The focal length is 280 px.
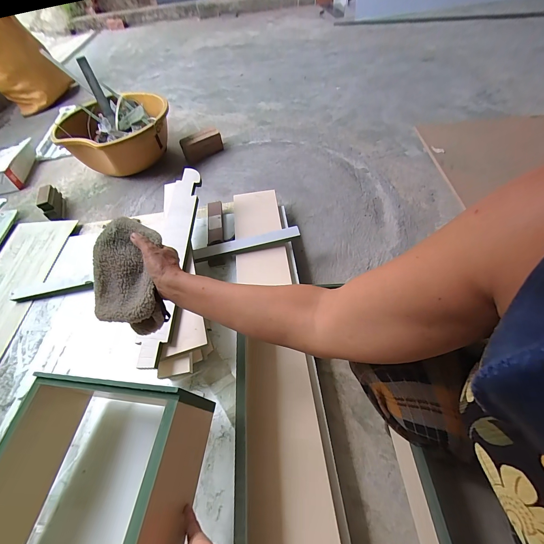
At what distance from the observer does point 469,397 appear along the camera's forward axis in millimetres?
256

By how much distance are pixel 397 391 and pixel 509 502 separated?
10.9cm

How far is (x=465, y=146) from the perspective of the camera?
0.98m

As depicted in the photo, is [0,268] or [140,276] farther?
[0,268]

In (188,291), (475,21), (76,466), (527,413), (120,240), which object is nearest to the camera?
(527,413)

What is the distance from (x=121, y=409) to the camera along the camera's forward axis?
561 millimetres

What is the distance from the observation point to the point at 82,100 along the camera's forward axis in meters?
1.49

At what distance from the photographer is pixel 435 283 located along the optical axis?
8.76 inches

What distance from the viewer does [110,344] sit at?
66.4 centimetres

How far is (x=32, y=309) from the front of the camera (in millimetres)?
720

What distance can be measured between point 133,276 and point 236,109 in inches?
47.38

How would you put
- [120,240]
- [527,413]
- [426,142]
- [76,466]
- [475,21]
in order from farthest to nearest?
[475,21] > [426,142] > [76,466] > [120,240] > [527,413]

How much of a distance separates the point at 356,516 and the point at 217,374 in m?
0.35

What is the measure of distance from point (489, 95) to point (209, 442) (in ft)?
5.34

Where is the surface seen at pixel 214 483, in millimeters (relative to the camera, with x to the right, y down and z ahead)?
(-100, 371, 493)

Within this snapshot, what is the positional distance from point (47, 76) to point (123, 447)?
1689 mm

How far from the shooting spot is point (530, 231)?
0.18 meters

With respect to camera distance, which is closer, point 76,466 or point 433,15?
point 76,466

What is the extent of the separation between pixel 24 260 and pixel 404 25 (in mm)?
1974

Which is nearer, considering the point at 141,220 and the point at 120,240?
the point at 120,240

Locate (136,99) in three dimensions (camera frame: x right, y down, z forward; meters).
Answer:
(-0.512, -0.652, 1.067)

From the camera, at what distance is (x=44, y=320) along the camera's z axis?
0.70 m

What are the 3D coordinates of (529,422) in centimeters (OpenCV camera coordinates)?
(18.3, 10.7, 20.1)
